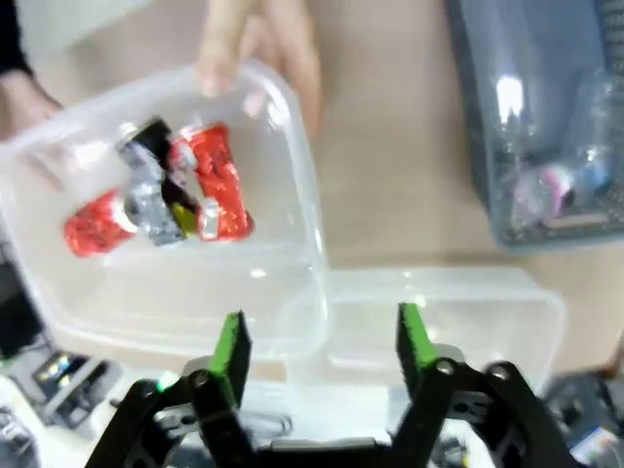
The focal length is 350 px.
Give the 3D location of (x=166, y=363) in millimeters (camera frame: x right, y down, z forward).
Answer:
(-275, 231, 604)

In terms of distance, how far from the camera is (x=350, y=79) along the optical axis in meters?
0.359

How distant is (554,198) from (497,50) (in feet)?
0.570

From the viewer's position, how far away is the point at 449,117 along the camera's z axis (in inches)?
13.90

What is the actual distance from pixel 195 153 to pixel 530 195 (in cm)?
29.6

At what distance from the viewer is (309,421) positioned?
798 millimetres

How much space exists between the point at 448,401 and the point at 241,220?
21.5 centimetres

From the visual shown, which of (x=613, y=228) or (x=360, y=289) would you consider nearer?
(x=613, y=228)

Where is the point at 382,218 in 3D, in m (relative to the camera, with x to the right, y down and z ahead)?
(0.084, -0.026, 0.415)

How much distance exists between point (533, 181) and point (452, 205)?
4.50 inches

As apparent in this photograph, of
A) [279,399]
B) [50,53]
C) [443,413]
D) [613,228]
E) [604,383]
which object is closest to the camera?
[443,413]

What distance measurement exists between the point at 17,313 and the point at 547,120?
1901 millimetres

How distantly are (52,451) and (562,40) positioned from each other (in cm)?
113.2

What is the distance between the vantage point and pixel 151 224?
28.1cm

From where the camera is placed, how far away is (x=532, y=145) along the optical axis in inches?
13.46

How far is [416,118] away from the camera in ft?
1.188

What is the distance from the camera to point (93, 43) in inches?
15.34

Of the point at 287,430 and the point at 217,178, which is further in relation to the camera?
the point at 287,430

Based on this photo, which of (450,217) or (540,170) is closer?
(540,170)

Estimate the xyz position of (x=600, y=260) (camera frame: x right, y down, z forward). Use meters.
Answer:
(0.394, 0.028, 0.370)

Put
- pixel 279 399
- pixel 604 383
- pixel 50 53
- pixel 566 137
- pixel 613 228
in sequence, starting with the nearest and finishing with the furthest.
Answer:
pixel 613 228
pixel 566 137
pixel 50 53
pixel 279 399
pixel 604 383

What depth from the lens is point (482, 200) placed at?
344 mm

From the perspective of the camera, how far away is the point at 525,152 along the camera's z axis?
13.65 inches
